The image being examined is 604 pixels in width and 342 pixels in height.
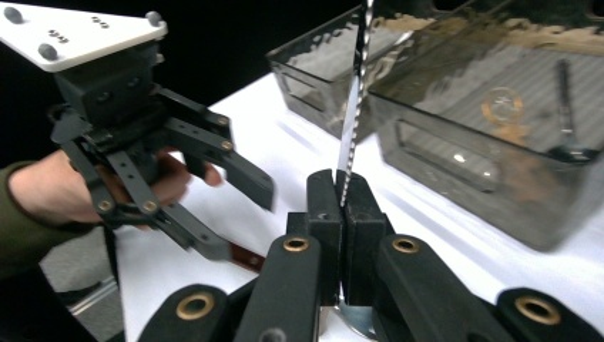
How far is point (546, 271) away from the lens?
18.2 cm

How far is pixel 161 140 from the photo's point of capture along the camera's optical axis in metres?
0.207

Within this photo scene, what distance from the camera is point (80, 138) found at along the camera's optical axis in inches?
7.44

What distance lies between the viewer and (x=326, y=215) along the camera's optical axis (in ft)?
0.255

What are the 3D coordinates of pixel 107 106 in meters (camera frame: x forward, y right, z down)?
(0.184, -0.116, -0.039)

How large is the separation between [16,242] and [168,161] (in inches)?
6.04

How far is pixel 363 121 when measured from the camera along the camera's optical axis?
0.317 m

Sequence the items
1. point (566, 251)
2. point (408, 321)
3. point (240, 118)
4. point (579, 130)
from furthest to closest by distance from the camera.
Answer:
point (240, 118), point (579, 130), point (566, 251), point (408, 321)

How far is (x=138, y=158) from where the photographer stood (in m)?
0.204

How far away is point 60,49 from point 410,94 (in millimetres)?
256

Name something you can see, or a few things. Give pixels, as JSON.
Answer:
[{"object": "knife", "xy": [351, 121]}]

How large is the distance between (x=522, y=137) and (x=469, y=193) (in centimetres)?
9.8

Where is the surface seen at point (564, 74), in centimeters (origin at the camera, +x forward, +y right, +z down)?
(30.4, 26.0, -9.5)

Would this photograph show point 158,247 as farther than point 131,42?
Yes

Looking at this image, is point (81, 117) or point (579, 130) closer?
point (81, 117)

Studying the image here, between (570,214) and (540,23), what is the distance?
27.6 cm

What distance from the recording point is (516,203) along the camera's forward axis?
18.3 cm

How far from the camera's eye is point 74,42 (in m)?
0.158
